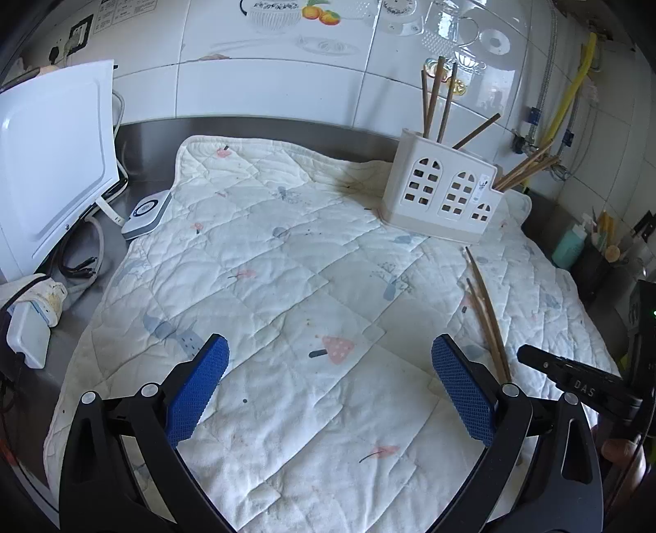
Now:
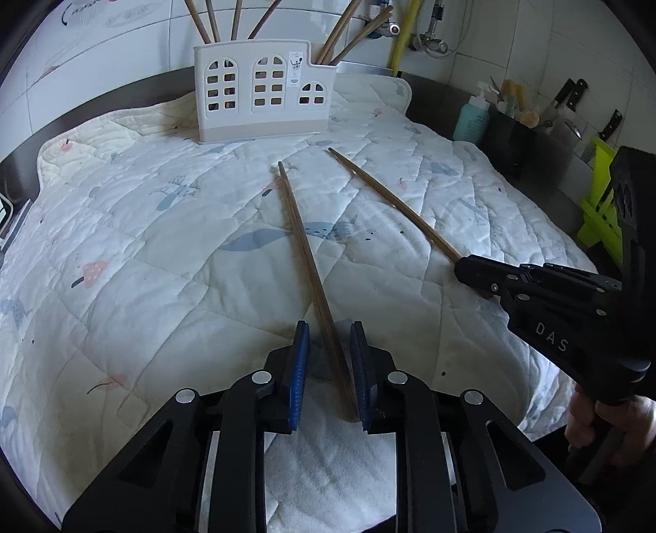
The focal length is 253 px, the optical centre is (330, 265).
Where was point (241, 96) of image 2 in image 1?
[434, 198]
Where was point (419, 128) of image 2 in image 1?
[532, 247]
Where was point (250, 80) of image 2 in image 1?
[447, 187]
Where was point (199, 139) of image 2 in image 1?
[381, 216]
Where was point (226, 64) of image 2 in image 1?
[434, 165]
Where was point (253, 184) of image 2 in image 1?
[453, 297]
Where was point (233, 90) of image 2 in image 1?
[430, 190]
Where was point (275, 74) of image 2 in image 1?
[465, 189]
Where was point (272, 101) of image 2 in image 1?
[454, 210]
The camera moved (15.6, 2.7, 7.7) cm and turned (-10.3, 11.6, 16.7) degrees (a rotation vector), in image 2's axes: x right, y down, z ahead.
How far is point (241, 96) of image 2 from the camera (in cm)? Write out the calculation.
Match in image 1: (434, 198)
Lens distortion: too large to triangulate
Estimated depth ≈ 25.7 cm
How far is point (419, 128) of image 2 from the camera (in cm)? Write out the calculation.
Match in image 1: (532, 247)
Lens distortion: too large to triangulate
Estimated depth ≈ 43.9 cm
